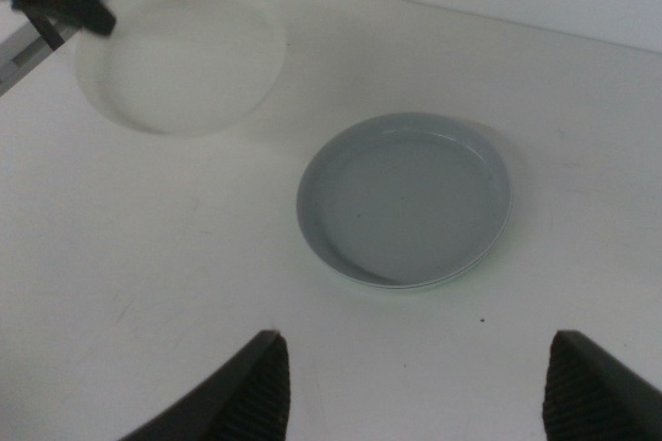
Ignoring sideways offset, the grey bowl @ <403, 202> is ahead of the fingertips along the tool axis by 36.1 cm.
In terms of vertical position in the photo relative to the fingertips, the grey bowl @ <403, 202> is further up.
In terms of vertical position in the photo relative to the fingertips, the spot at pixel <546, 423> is further down.
